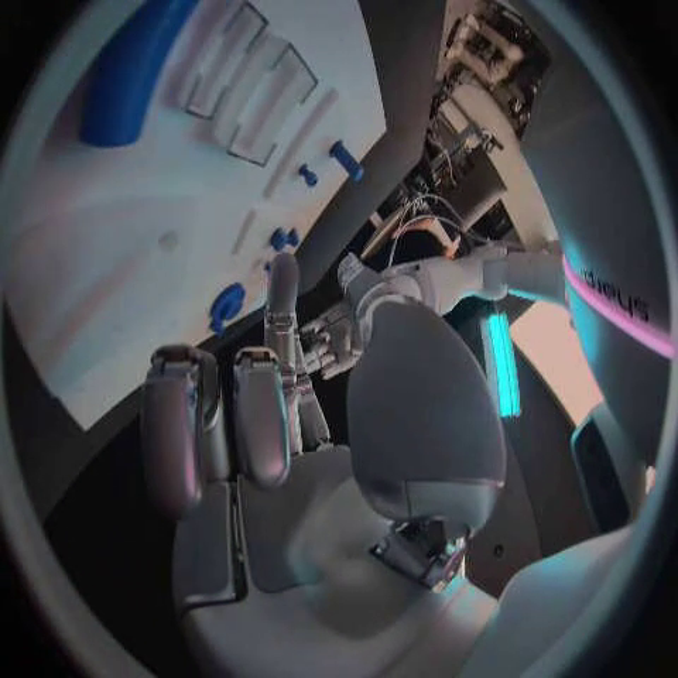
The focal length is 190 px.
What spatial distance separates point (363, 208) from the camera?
0.50 m

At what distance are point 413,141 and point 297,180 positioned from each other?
0.36 m

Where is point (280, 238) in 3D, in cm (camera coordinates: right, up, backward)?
(-7.0, 10.6, -23.2)

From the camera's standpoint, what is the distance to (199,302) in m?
0.20

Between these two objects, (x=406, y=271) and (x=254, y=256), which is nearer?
(x=254, y=256)

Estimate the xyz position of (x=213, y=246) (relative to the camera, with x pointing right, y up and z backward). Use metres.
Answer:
(-0.121, 0.074, -0.162)

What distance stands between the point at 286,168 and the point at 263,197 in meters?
0.03

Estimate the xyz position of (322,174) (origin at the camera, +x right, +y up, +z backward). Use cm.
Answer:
(-1.5, 17.2, -21.4)

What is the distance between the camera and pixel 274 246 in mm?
238

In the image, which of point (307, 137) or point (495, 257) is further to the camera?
point (495, 257)

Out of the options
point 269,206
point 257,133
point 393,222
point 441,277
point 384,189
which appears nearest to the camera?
point 257,133

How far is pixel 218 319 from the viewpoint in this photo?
10.08 inches

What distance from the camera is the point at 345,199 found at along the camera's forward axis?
1.152ft

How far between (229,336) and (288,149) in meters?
0.35

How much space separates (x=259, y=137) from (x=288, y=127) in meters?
0.04

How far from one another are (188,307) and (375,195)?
19.79 inches

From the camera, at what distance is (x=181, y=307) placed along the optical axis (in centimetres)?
17.5

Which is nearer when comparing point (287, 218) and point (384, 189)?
point (287, 218)

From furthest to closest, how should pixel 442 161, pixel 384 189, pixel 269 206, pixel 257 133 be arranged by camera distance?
pixel 442 161 → pixel 384 189 → pixel 269 206 → pixel 257 133

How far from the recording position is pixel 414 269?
13.90 inches

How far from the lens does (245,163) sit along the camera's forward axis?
12.0 cm

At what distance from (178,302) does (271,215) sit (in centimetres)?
13.5

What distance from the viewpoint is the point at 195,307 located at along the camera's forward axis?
7.94 inches
